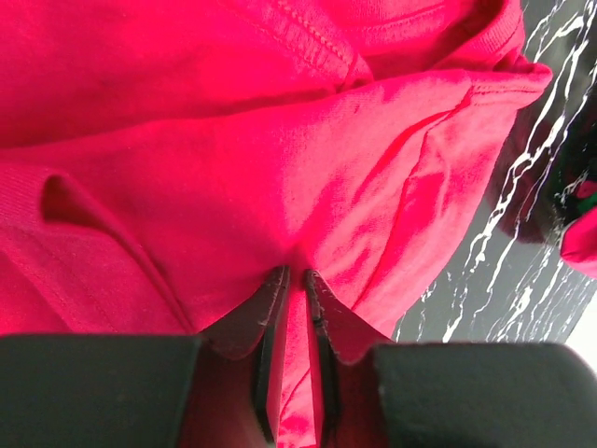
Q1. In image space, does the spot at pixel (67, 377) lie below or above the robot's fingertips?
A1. below

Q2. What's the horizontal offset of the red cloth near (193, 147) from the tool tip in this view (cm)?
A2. 3 centimetres to the left

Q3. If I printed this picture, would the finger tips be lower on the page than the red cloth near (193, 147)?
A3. yes

